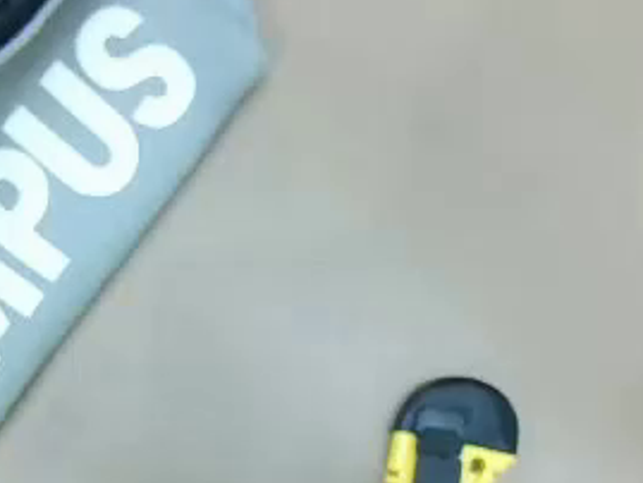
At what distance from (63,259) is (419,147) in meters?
0.114

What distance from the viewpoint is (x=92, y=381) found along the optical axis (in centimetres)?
23.5

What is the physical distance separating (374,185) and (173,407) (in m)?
0.089

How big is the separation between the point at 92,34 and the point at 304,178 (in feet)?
0.256

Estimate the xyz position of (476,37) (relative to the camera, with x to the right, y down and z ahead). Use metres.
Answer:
(0.052, -0.069, 0.284)

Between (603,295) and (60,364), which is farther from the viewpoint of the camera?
(603,295)

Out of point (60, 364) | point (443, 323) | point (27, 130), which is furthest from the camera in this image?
point (443, 323)

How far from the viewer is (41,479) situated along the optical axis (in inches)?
8.91

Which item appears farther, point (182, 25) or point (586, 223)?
point (586, 223)

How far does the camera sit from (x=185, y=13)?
23.0 centimetres

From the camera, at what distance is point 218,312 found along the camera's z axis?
0.247 meters

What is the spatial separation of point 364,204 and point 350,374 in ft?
0.168

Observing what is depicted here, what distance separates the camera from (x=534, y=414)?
0.257 meters

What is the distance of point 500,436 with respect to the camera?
24.4 cm

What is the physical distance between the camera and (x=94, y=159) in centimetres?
22.3

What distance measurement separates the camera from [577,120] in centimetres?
28.3

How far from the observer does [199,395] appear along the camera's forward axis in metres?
0.240

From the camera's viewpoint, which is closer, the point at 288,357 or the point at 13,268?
the point at 13,268

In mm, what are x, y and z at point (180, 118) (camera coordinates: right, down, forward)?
(-38, -34, 236)

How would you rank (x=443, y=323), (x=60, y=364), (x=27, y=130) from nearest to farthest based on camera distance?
(x=27, y=130) → (x=60, y=364) → (x=443, y=323)

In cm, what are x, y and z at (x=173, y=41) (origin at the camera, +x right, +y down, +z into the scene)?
(-3.9, -5.4, 22.9)

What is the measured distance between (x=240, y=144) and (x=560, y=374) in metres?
0.120

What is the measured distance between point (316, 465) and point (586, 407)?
3.45 inches
